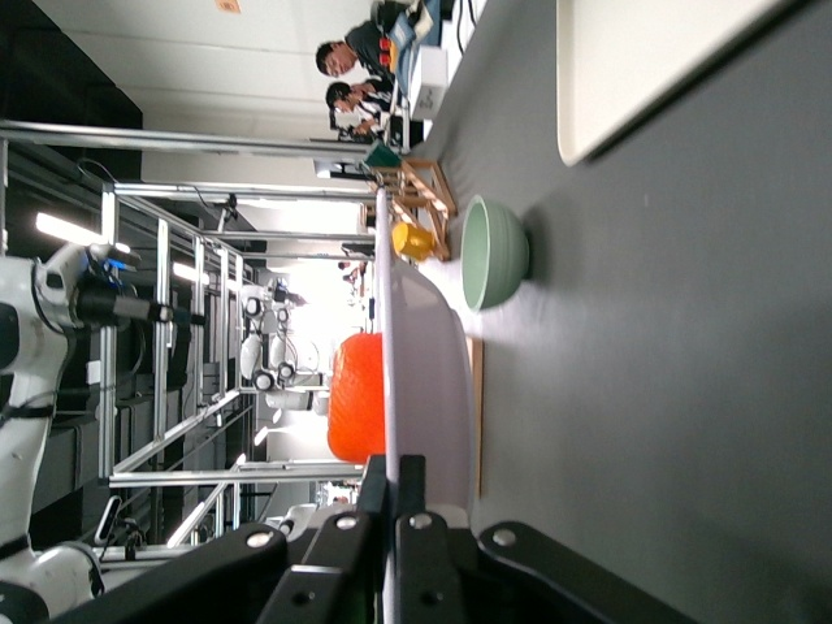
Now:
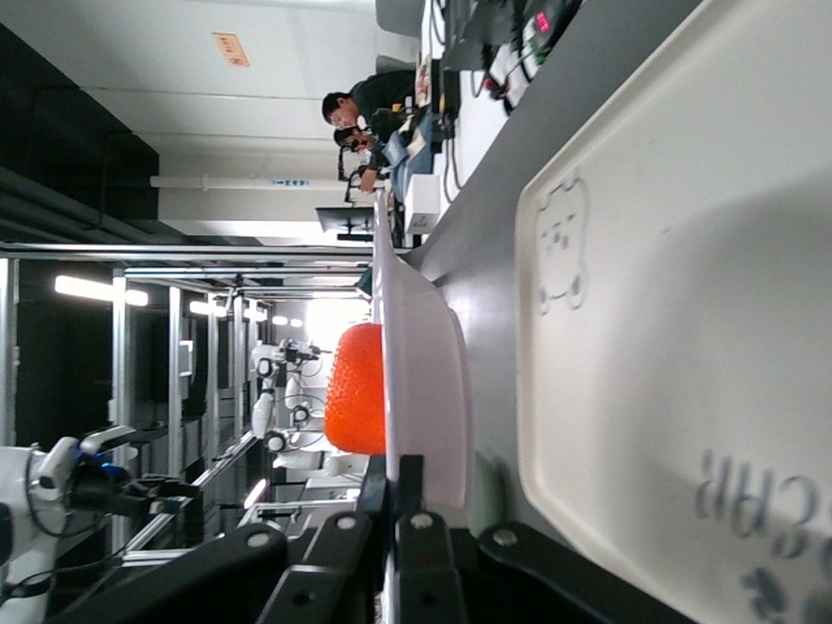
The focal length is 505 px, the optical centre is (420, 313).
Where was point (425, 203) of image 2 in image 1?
[433, 76]
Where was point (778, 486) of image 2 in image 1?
out of view
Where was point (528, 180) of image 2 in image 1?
out of view
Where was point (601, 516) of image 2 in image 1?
[664, 62]
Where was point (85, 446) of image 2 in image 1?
[93, 250]
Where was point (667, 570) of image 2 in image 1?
out of view
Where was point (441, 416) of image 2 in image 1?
moved
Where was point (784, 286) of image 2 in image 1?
out of view
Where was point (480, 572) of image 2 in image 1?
on the gripper
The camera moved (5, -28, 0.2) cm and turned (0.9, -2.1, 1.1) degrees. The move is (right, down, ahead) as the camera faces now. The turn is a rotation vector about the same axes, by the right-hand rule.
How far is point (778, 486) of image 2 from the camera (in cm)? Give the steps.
In image 1: out of view, so can't triangulate
Estimated depth ~ 17.3 cm
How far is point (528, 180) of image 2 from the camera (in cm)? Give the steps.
In image 1: out of view, so can't triangulate
Estimated depth ~ 47.6 cm
